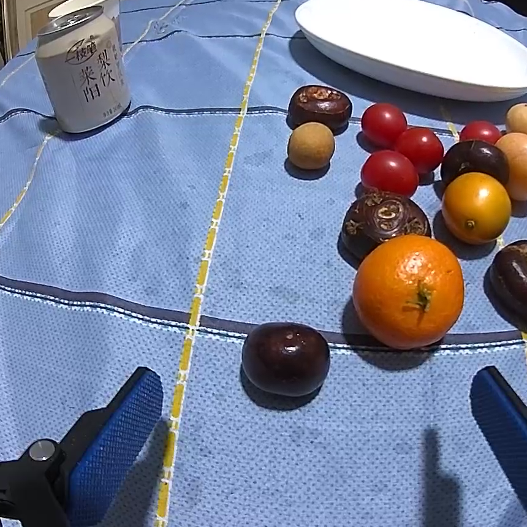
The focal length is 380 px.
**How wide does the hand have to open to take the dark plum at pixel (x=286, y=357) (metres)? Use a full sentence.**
To fit around the dark plum at pixel (x=286, y=357), the fingers should spread 0.03 m.

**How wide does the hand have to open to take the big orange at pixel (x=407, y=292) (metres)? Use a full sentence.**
To fit around the big orange at pixel (x=407, y=292), the fingers should spread 0.04 m.

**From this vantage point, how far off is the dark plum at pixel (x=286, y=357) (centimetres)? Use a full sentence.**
The distance from the camera to the dark plum at pixel (x=286, y=357) is 13 cm.

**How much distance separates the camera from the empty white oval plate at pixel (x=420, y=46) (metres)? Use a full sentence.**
The distance between the lens and the empty white oval plate at pixel (x=420, y=46) is 0.35 m.

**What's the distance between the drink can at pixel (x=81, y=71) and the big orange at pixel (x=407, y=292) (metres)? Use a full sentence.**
The 3D distance between the drink can at pixel (x=81, y=71) and the big orange at pixel (x=407, y=292) comes to 0.25 m.

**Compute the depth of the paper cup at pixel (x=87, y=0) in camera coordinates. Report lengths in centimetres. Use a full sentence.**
The distance from the camera to the paper cup at pixel (x=87, y=0) is 24 cm.

